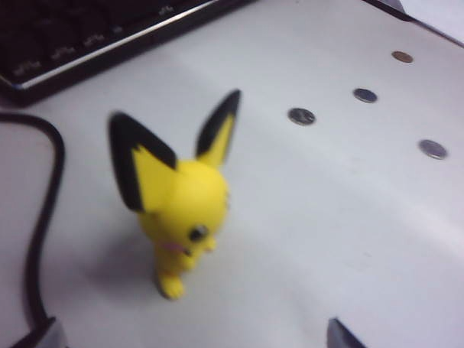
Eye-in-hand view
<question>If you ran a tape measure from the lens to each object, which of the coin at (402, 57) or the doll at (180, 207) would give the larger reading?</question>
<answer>the coin</answer>
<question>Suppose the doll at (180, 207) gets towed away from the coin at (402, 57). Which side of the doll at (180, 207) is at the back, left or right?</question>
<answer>right</answer>
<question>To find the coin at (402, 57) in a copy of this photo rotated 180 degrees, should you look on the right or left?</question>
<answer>left</answer>
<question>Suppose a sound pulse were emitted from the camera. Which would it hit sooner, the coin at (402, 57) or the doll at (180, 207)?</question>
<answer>the doll</answer>
